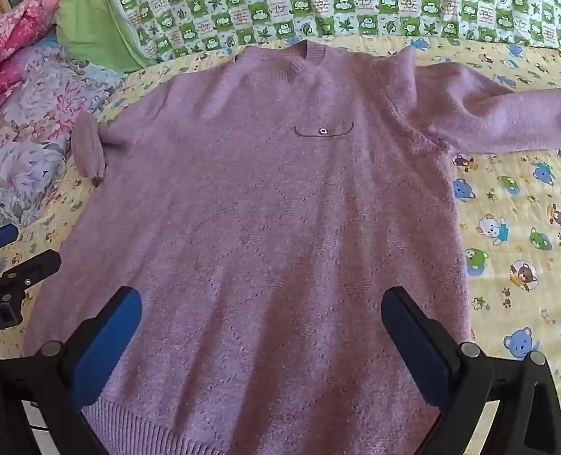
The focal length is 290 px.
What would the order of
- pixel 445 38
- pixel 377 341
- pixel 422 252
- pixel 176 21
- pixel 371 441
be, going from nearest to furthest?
pixel 371 441
pixel 377 341
pixel 422 252
pixel 445 38
pixel 176 21

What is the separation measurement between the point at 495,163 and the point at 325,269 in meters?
0.237

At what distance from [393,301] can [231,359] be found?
16.0cm

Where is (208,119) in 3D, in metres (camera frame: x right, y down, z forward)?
(-0.107, -0.162, 0.396)

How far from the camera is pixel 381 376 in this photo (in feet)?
0.564

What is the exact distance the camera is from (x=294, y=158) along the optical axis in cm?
32.8

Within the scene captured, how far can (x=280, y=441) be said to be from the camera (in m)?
0.162

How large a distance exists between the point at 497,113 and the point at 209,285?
15.09 inches

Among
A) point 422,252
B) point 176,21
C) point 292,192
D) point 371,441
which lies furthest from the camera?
point 176,21

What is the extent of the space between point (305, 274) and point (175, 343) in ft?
0.432

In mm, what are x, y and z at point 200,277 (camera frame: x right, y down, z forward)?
(-76, 49, 264)

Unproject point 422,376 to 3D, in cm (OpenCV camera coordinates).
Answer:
(4.5, 4.7, 7.3)

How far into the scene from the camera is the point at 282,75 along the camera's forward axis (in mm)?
393

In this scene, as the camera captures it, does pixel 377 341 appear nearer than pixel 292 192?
Yes

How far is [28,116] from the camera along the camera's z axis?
420mm

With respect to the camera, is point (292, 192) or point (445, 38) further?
point (445, 38)

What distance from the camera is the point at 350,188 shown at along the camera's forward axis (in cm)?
28.8

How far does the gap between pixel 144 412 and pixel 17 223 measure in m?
0.514

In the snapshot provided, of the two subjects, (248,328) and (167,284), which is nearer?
(248,328)

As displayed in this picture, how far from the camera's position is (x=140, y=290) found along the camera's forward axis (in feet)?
0.874

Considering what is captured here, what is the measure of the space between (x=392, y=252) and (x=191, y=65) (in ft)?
1.721

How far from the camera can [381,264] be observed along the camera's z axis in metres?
0.228

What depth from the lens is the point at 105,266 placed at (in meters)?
0.294
